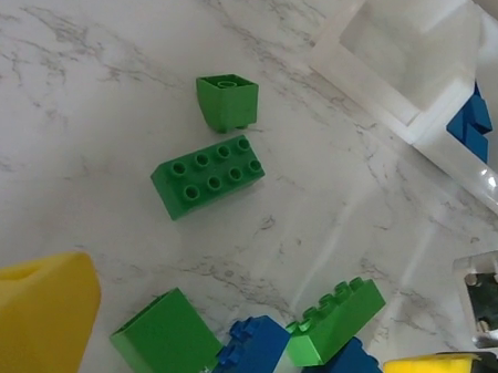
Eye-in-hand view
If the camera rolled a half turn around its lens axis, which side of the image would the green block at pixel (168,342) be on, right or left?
right

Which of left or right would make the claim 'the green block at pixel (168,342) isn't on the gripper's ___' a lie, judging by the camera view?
left

